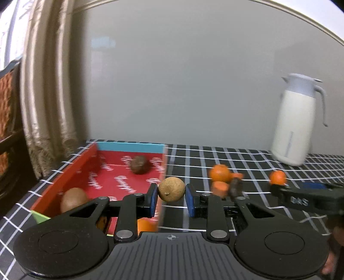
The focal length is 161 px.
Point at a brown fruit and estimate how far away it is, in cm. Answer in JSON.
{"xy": [139, 164], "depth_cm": 32.2}
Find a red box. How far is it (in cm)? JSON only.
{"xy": [75, 166], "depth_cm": 25.6}
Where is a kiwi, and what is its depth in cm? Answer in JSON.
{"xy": [73, 199], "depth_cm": 18.4}
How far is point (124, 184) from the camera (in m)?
0.295
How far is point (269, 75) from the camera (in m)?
0.409
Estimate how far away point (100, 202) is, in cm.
8.6
